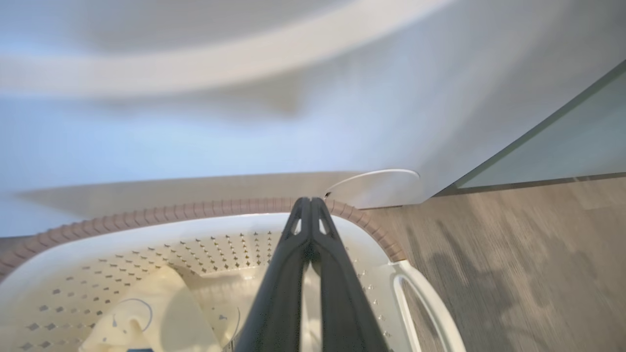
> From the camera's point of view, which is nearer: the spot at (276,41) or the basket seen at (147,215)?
The spot at (276,41) is closer.
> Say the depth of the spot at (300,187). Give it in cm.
Maybe 23.4 cm.
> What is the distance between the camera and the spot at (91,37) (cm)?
About 8.7 cm from the camera.
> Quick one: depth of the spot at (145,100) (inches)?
Roughly 4.6 in from the viewpoint.
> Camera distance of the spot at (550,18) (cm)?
10.0 cm.
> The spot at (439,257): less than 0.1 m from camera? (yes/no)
No.
